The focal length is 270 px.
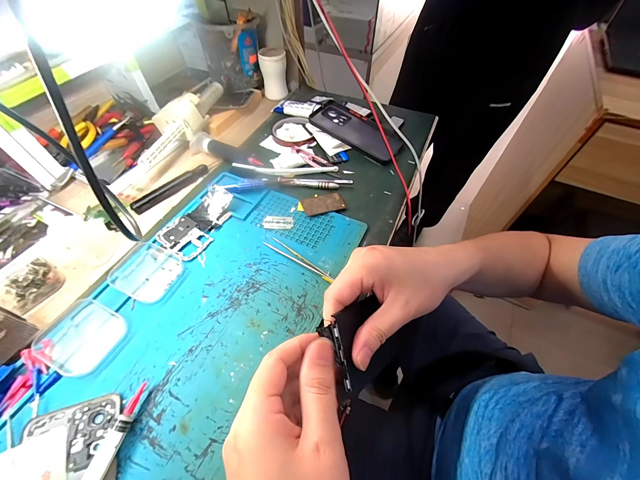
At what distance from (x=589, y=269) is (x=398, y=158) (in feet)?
0.95

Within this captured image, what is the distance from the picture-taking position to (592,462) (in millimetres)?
221

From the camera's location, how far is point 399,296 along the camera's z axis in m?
0.21

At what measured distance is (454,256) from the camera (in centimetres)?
24.0

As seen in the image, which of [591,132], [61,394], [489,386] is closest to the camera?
[61,394]

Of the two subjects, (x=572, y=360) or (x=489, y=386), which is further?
(x=572, y=360)

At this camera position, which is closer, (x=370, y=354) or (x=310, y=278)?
(x=370, y=354)

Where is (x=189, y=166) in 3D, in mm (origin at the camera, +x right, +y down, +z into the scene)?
(-220, -124, 457)

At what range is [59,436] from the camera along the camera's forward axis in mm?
228

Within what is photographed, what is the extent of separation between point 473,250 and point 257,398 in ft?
0.75

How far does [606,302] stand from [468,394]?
0.21 meters

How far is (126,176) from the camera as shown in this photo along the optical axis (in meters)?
0.44

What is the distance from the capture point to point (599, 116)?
1.652ft

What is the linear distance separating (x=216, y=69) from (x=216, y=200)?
0.33 m

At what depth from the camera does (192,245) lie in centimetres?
34.9

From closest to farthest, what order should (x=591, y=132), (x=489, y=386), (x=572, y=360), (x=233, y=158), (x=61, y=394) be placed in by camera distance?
(x=61, y=394) → (x=489, y=386) → (x=233, y=158) → (x=591, y=132) → (x=572, y=360)

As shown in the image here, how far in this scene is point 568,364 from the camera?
3.333 feet

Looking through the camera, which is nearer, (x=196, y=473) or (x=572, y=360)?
(x=196, y=473)

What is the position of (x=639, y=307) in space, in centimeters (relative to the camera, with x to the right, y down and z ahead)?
(29.2, 6.2, 24.8)

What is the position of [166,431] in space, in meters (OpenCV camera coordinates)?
(-0.133, 0.166, 0.236)

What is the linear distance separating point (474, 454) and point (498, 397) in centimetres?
7.2

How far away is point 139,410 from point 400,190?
0.40m

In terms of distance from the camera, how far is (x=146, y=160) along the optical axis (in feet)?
1.30
